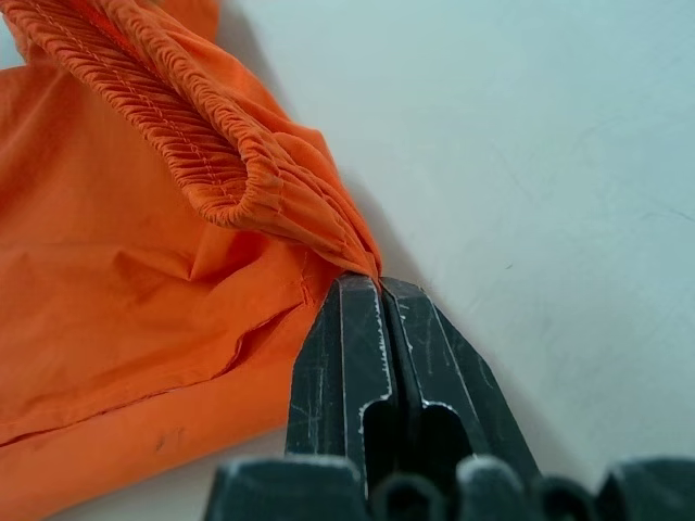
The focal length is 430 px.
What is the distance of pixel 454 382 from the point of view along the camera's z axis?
61mm

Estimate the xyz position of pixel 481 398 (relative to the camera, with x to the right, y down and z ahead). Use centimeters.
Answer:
(2.0, 2.0, 6.0)

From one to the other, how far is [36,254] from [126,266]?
45 millimetres

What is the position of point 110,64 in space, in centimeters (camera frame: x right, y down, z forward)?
(-5.7, -4.8, 10.6)

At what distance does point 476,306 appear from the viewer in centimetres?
12.4

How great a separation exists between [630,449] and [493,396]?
64 millimetres

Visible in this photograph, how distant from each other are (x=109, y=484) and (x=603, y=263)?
0.533 feet

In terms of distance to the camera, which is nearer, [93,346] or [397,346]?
[397,346]

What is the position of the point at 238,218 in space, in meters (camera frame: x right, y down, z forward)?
(-0.019, -0.007, 0.078)

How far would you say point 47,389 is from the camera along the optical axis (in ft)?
0.489

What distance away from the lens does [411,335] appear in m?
0.067

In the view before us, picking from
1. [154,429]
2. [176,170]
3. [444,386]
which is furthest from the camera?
[154,429]

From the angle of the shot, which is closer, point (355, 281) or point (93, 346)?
point (355, 281)

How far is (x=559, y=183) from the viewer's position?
138 mm

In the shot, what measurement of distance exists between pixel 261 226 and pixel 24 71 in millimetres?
186

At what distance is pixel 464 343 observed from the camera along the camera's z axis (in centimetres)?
6.8

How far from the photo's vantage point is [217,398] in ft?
0.397

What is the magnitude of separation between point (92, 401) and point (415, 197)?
0.129 m

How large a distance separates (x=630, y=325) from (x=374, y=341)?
84mm

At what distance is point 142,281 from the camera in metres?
0.154

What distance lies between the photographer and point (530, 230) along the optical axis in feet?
0.434

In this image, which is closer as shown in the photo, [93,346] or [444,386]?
[444,386]

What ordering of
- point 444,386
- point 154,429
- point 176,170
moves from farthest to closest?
point 154,429 > point 176,170 > point 444,386
